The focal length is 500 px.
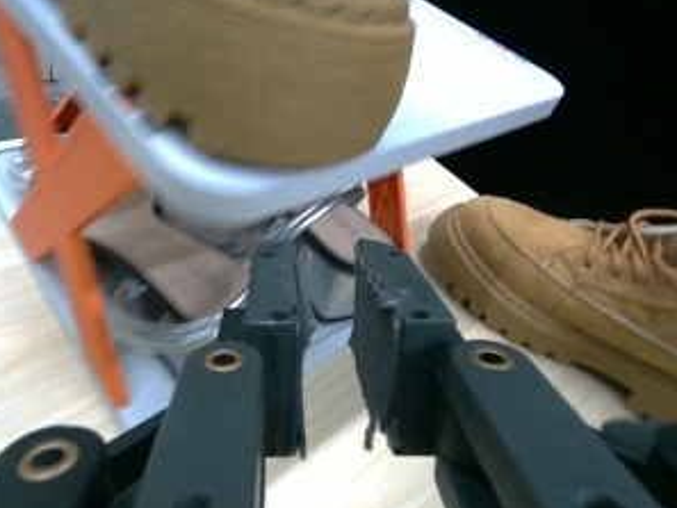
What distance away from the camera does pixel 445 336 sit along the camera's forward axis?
0.080 meters

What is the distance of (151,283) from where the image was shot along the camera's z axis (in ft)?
0.783

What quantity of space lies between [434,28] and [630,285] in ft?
0.666

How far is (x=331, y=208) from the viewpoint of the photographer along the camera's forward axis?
0.319 meters

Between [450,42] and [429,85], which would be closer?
[429,85]

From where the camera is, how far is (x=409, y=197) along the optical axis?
0.479 metres

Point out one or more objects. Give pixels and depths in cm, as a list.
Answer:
- rack (475, 80): 24.4 cm

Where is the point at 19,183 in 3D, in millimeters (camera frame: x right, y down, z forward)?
(-190, -42, 276)

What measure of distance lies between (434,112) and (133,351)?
0.637ft

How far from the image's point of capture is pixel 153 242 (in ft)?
0.876

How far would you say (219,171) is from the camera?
0.132m

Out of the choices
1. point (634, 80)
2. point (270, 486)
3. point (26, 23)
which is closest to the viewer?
point (26, 23)

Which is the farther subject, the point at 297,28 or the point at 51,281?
the point at 51,281

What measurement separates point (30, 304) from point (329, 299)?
6.90 inches

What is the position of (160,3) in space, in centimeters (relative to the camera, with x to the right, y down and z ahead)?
(-4.4, -6.2, 11.7)

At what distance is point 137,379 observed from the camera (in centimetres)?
24.9

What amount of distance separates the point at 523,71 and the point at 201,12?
212mm

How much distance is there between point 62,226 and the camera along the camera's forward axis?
0.207m
